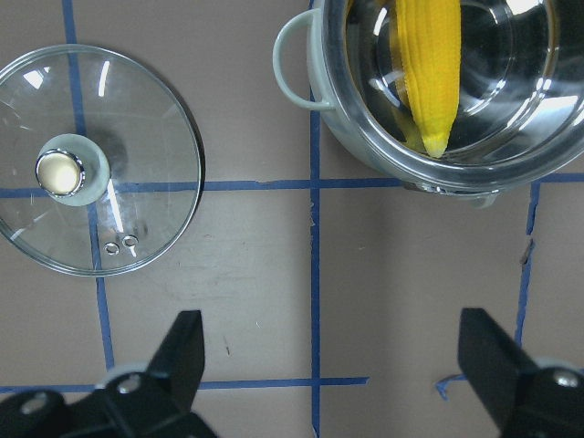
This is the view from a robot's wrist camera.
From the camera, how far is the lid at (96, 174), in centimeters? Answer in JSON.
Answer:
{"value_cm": 40.7}
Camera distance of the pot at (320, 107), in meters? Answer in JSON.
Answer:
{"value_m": 0.321}
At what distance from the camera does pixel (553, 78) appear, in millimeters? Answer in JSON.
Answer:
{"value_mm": 359}
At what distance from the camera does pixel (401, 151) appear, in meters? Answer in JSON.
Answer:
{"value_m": 0.315}
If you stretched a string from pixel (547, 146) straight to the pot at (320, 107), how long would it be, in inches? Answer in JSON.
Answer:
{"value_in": 6.8}
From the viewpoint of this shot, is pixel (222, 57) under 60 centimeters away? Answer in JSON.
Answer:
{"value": true}
